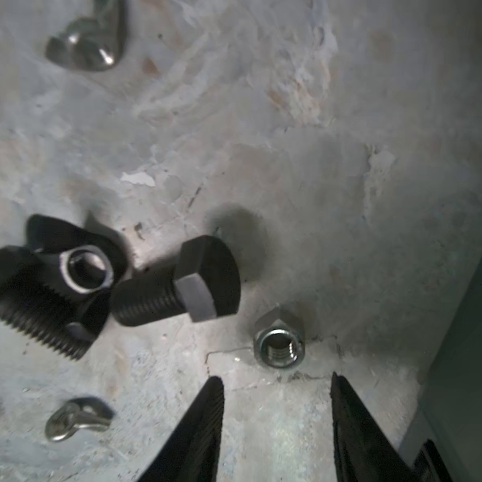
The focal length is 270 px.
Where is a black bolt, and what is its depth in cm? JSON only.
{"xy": [197, 286], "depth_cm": 7.8}
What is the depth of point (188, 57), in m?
0.084
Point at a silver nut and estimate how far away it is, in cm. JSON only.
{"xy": [278, 342], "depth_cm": 10.3}
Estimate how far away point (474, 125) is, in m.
0.088
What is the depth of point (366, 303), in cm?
10.5
